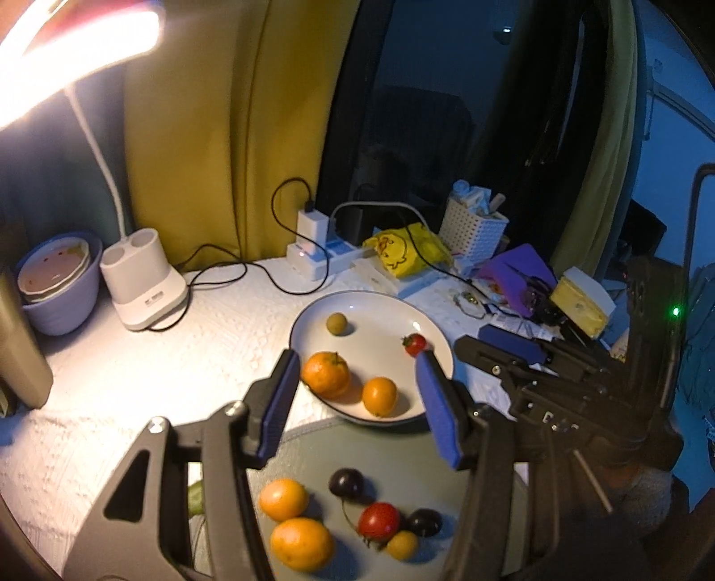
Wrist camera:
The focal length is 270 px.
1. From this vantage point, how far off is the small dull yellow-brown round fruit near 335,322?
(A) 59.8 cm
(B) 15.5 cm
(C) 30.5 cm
(C)
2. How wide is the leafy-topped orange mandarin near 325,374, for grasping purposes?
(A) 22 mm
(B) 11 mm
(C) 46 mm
(C)
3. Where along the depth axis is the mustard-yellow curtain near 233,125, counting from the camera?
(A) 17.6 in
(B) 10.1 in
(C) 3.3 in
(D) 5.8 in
(B)
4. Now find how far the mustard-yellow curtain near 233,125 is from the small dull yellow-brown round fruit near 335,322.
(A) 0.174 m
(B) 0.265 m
(B)
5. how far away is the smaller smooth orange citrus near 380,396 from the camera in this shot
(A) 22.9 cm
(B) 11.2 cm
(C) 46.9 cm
(A)
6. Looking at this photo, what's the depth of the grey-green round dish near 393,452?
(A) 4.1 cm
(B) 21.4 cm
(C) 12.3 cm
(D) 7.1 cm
(B)
